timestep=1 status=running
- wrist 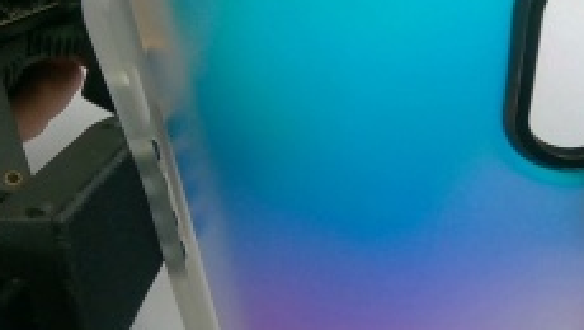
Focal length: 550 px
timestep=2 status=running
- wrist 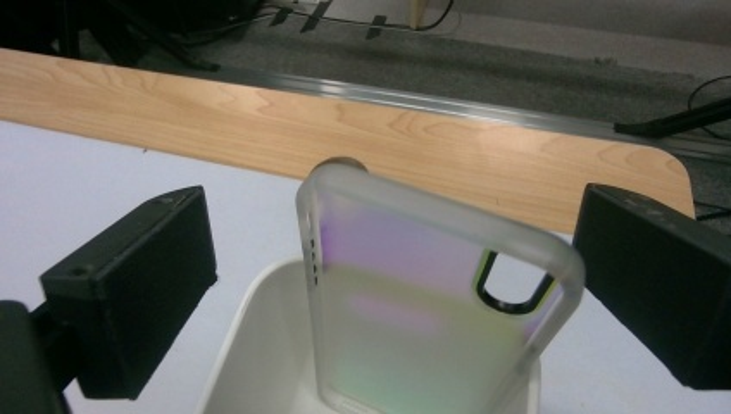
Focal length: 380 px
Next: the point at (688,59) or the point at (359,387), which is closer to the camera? The point at (359,387)
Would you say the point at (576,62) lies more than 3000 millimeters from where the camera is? No
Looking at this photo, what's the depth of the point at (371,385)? ~164 millimeters
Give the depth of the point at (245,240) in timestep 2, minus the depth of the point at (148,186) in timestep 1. 165 millimeters
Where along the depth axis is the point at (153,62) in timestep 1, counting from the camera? ~73 millimeters
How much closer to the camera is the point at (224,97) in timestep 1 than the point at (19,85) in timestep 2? 306 millimeters
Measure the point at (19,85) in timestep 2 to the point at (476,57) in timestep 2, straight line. ~1273 millimeters
